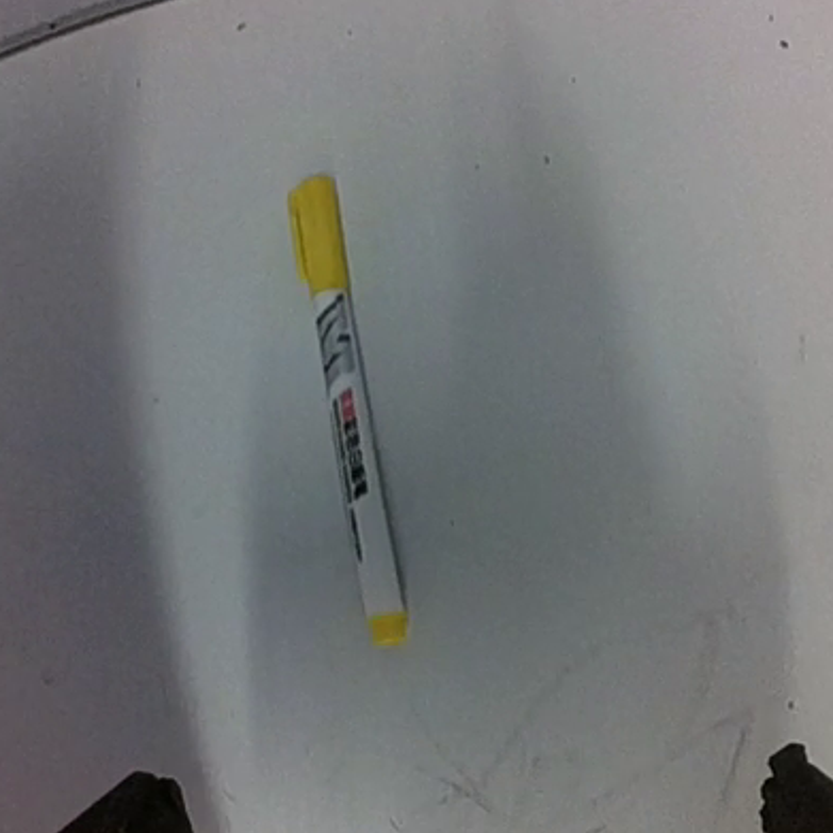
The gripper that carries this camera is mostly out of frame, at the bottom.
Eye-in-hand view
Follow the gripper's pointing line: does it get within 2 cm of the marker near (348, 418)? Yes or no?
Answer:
no
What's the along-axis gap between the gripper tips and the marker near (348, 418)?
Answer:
12.5 cm along the approach axis.
